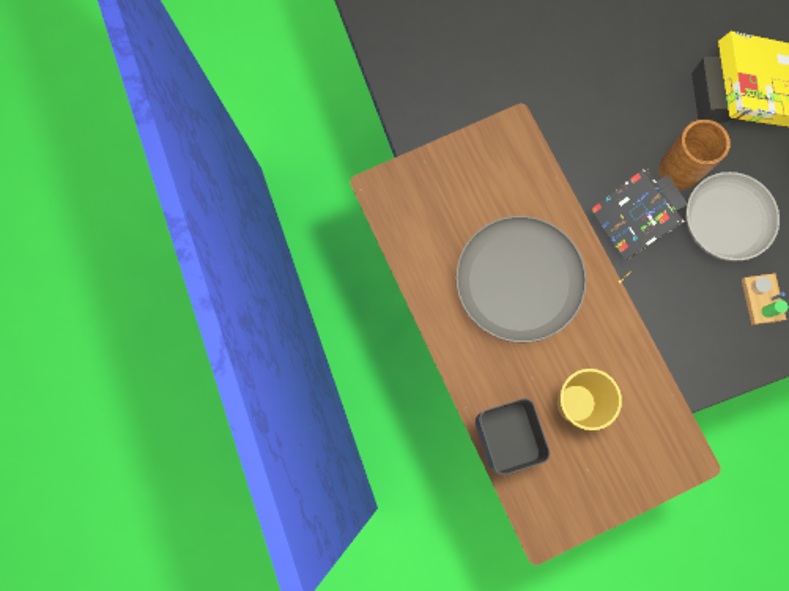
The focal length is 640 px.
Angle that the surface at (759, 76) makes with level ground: 20°
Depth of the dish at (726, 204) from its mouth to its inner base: 0.02m
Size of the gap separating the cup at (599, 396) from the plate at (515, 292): 0.07m
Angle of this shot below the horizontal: 77°
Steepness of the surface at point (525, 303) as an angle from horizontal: 0°
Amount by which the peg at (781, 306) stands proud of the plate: 0.04m
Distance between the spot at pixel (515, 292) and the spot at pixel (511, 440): 0.21m
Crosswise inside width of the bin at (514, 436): 0.07m
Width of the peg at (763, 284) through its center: 0.02m
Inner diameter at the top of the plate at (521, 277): 0.18m
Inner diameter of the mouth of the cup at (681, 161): 0.06m
